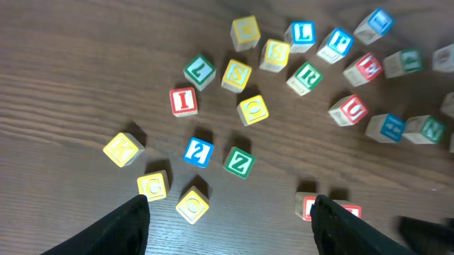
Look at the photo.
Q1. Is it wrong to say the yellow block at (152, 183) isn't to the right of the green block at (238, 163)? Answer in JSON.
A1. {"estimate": "no"}

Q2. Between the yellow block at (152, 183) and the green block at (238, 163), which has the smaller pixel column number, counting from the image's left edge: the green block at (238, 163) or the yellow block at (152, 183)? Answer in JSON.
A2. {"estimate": "the yellow block"}

